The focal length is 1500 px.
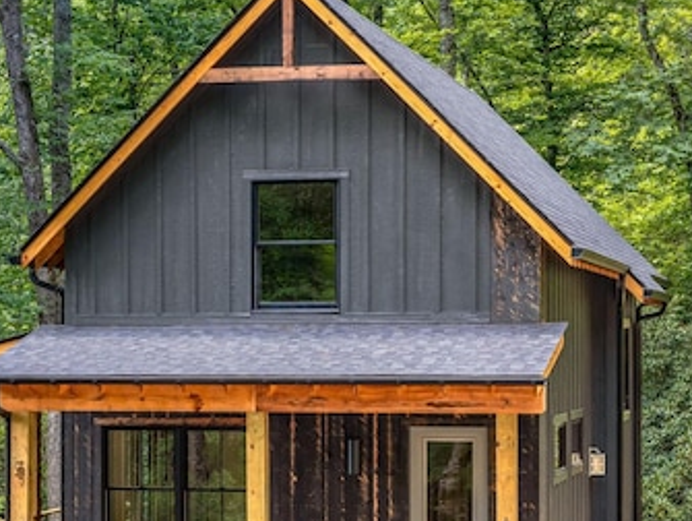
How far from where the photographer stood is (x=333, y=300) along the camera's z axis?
15.0 meters

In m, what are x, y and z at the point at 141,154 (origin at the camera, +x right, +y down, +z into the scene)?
(-2.06, -1.07, 15.07)

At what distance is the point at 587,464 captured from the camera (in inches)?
653

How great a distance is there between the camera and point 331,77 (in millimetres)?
14483

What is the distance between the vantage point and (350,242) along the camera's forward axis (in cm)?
1478

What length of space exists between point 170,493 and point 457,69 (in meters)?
16.9

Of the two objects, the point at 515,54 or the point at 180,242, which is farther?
the point at 515,54

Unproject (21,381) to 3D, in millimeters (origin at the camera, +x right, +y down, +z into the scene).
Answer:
(-2971, 1103, 13548)

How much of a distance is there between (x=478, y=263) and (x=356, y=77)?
2124 millimetres

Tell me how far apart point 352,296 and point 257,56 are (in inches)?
100

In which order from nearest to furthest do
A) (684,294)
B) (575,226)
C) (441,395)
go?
1. (441,395)
2. (575,226)
3. (684,294)

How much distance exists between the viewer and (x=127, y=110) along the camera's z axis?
2520 centimetres

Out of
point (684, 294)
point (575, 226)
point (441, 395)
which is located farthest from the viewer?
point (684, 294)

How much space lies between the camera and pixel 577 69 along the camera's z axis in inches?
1133

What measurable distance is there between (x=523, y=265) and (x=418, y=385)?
2.13 m

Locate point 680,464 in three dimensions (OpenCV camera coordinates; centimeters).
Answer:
(450, 275, 2040)

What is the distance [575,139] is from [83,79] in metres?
8.75

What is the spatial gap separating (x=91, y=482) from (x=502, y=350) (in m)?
4.50

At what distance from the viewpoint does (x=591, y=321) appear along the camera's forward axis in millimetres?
17071

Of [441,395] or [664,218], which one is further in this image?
[664,218]

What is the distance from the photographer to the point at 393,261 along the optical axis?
48.3 feet

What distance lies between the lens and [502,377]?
12.6 meters
